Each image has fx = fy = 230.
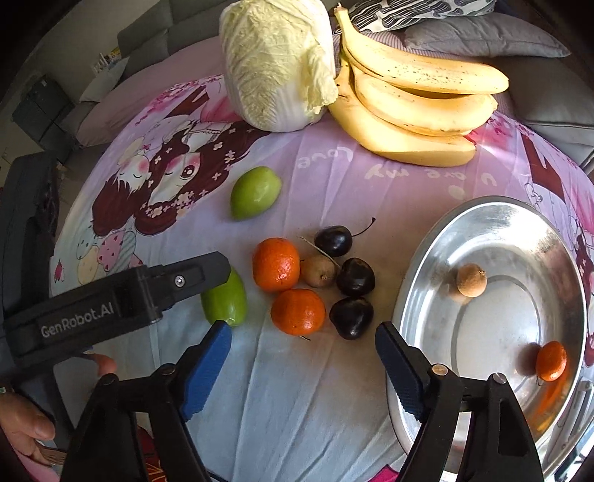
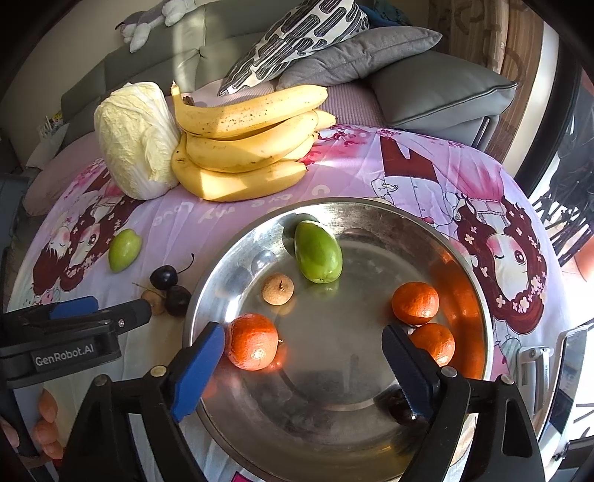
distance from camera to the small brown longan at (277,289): 17 cm
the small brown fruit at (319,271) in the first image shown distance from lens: 16 cm
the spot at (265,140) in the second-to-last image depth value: 24 cm
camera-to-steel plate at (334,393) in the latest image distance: 15 cm
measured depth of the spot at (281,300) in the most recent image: 17 cm
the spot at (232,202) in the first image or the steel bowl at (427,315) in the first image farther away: the spot at (232,202) in the first image
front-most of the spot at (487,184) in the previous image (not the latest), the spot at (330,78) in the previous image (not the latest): the spot at (330,78) in the previous image (not the latest)
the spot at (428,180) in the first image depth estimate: 19 cm
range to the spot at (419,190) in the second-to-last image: 18 cm
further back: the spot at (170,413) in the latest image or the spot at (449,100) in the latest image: the spot at (449,100) in the latest image
